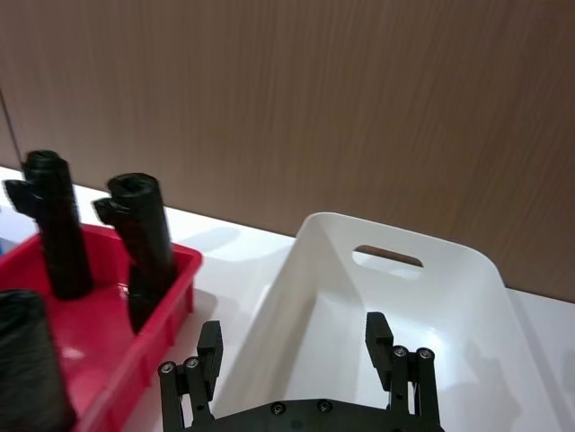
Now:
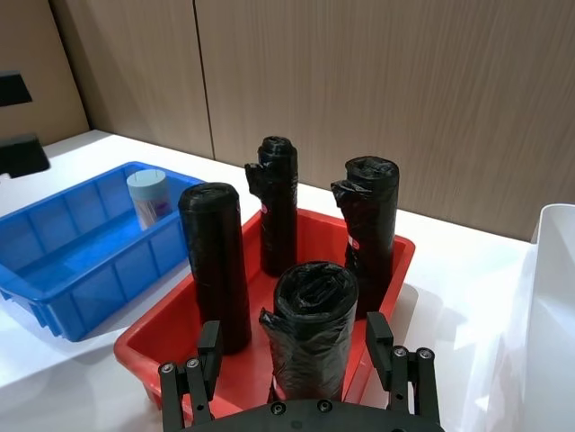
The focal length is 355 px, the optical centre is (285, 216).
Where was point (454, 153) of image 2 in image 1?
[258, 165]
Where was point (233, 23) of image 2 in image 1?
[23, 20]
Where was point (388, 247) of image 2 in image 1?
[166, 260]
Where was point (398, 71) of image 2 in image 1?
[200, 87]
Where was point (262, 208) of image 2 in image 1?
[37, 229]
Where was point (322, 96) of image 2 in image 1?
[133, 107]
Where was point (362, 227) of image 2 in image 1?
[136, 242]
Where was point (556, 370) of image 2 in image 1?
[322, 356]
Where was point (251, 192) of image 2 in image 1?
[19, 211]
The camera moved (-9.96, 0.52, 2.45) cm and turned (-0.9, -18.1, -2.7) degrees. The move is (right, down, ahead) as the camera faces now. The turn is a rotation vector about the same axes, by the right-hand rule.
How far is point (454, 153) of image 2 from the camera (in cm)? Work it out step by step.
In image 1: (258, 165)
Lens distortion: small
Without the rotation = (258, 165) rotated by (0.9, 18.1, 2.7) degrees = (375, 159)
Parallax in x = 375 - 454 = -79 px
Pixels from centre = 375 - 285 = 90 px
Depth = (focal length * move right - pixels from centre * move ahead) / parallax = (355 * (-9.96) - 90 * 2.45) / (-79) = (-3535.8 - 220.5) / (-79) = -3756.3 / (-79) = 47.5 cm
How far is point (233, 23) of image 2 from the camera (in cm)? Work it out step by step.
In image 1: (23, 20)
Lens distortion: small
Without the rotation = (23, 20) rotated by (0.9, 18.1, 2.7) degrees = (174, 35)
Parallax in x = 174 - 233 = -59 px
Pixels from centre = 174 - 285 = -111 px
Depth = (focal length * move right - pixels from centre * move ahead) / parallax = (355 * (-9.96) - (-111) * 2.45) / (-59) = (-3535.8 - (-271.95)) / (-59) = -3263.85 / (-59) = 55.3 cm
